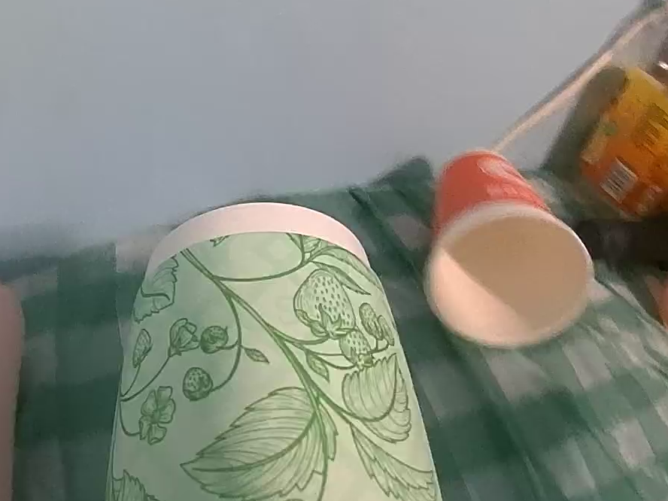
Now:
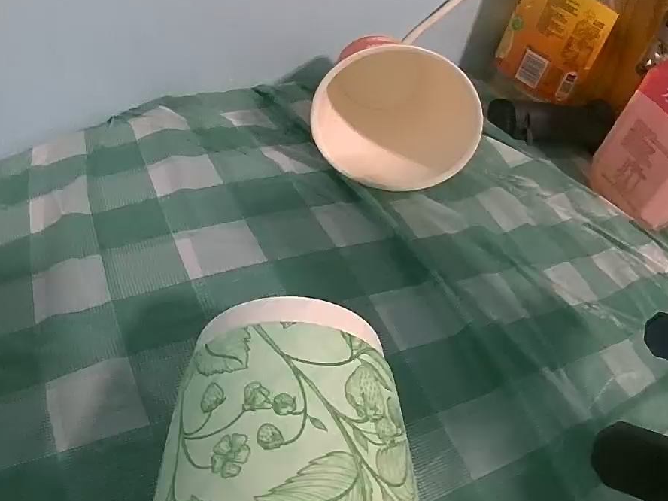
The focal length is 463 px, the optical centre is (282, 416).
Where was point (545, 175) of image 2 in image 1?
[623, 312]
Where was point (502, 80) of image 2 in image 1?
[587, 185]
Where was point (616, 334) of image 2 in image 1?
[664, 493]
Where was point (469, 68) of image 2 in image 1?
[553, 166]
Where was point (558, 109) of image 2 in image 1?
[639, 228]
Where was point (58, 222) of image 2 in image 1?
hidden
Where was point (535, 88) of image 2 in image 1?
[619, 201]
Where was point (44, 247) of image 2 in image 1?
hidden
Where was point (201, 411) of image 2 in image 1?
moved
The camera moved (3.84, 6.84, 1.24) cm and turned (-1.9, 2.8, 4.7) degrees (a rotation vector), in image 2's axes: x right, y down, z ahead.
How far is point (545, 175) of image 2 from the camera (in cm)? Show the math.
Match in image 1: (623, 312)
Lens distortion: too large to triangulate
Estimated depth: about 26.1 cm
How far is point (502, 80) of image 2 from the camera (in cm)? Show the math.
Match in image 1: (587, 185)
Lens distortion: too large to triangulate
Estimated depth: about 30.3 cm
